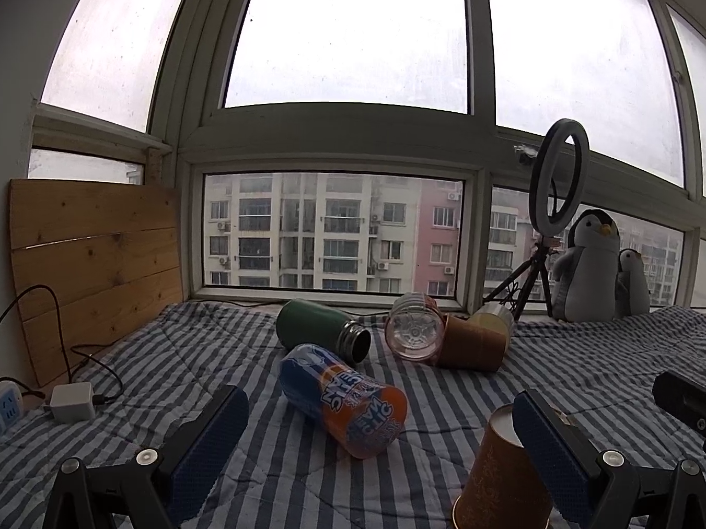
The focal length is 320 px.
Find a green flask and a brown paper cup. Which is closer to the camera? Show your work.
Green flask: at (302, 320), depth ≈ 42.5 cm
Brown paper cup: at (502, 508), depth ≈ 14.6 cm
Depths: 14.6 < 42.5
Closer to the camera: brown paper cup
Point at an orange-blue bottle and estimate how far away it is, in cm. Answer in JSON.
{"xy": [363, 412], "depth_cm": 22.7}
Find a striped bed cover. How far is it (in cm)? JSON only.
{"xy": [302, 527], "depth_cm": 16.5}
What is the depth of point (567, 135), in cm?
47.4
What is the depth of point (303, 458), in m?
0.234
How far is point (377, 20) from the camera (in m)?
0.581
